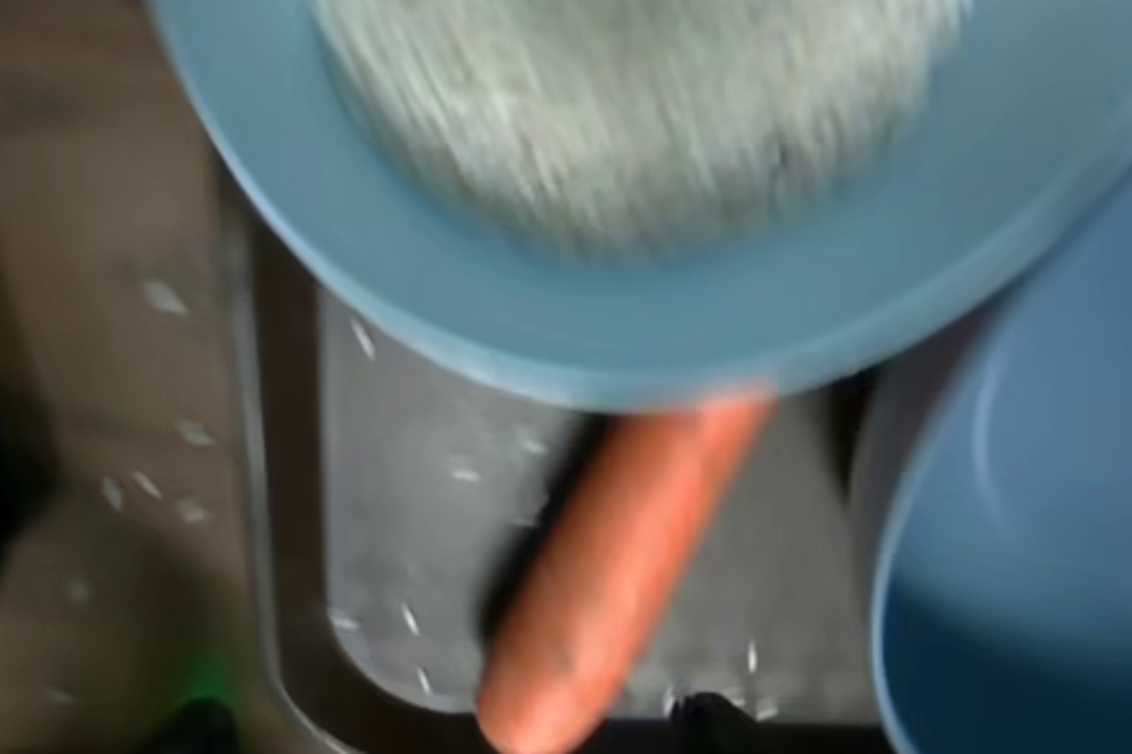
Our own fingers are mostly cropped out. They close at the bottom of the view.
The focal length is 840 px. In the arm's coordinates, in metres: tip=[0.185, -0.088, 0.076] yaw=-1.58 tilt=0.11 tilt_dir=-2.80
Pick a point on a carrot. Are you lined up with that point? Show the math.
Carrot: at (612, 560)
Going straight down, the gripper lands at: (437, 384)
Gap right in the image ~ 0.035 m
Gap up in the image ~ -0.029 m
Image right, in the arm's axes = (cos(yaw), sin(yaw)) = (cos(-1.58), sin(-1.58)) = (-0.009, -1.000)
Image up, in the arm's axes = (-sin(yaw), cos(yaw)) = (1.000, -0.009)
Move = gap right * image right + gap up * image up = 0.035 * (-0.009, -1.000) + (-0.029) * (1.000, -0.009) = (-0.029, -0.035) m
New position = tip + move = (0.185, -0.088) + (-0.029, -0.035) = (0.156, -0.123) m
Distance to move = sqrt((-0.029)**2 + (-0.035)**2) = 0.045 m
Lined up (within 0.02 m)? 0.045 >= 0.02, so no
